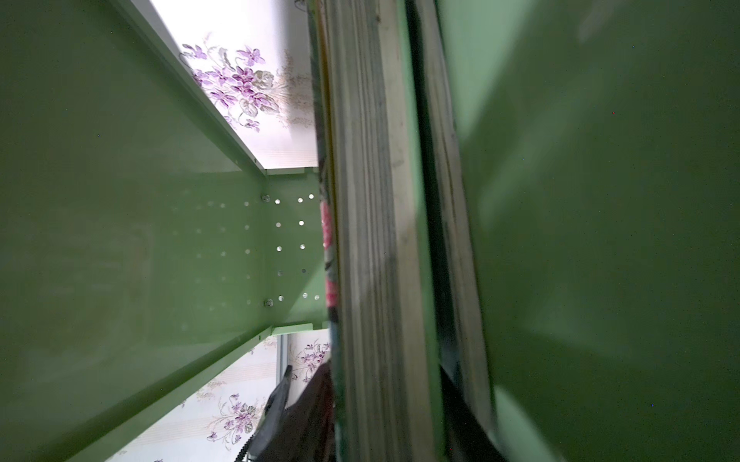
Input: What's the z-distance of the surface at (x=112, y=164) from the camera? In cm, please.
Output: 12 centimeters
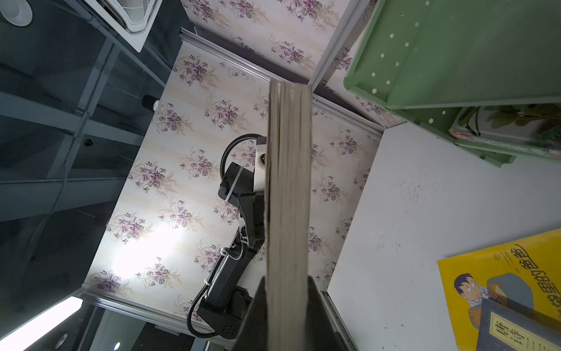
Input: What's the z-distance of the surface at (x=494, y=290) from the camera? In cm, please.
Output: 32 centimeters
